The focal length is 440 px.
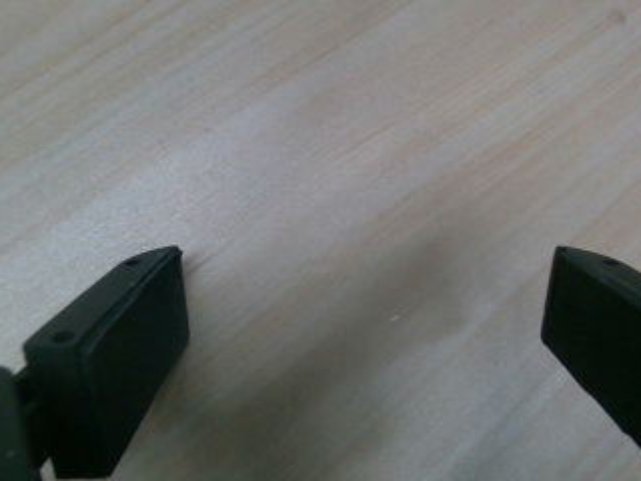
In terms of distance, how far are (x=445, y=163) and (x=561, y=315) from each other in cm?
5.1

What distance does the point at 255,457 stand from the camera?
0.100 m

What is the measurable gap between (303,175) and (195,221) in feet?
0.096

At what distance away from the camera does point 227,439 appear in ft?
0.326

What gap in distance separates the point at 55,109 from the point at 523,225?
124 millimetres

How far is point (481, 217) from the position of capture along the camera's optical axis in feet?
0.390

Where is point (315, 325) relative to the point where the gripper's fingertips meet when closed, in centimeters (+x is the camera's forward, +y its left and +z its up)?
(-0.7, 1.1, -1.3)

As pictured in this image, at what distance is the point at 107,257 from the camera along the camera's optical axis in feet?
0.328

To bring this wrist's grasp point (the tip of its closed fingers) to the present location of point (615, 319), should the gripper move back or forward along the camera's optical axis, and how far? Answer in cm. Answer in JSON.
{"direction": "back", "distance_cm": 4.2}

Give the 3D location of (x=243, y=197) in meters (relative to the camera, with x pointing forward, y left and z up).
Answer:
(0.107, 0.019, 0.011)

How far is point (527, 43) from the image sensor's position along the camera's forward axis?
0.130 m

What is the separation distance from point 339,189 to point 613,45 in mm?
103

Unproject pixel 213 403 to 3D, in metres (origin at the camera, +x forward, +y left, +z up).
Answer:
(0.100, 0.025, -0.038)

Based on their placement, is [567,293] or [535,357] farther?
[535,357]

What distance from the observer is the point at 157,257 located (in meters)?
0.083

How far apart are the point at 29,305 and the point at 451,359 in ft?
0.330

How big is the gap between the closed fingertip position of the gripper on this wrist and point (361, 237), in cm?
0.9

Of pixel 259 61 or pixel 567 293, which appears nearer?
pixel 567 293

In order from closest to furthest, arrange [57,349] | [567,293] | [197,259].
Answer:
[57,349], [567,293], [197,259]

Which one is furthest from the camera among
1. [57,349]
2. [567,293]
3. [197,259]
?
[197,259]

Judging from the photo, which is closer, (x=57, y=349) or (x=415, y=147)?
(x=57, y=349)

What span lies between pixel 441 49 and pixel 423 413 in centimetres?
10.0

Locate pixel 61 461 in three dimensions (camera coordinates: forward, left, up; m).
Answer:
(0.062, 0.037, -0.032)

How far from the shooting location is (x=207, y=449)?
9.8 centimetres

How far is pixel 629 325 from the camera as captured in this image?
0.069 m

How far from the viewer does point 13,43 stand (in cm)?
10.2

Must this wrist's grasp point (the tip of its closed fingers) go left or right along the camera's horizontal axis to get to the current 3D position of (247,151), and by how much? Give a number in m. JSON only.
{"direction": "left", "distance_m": 0.029}
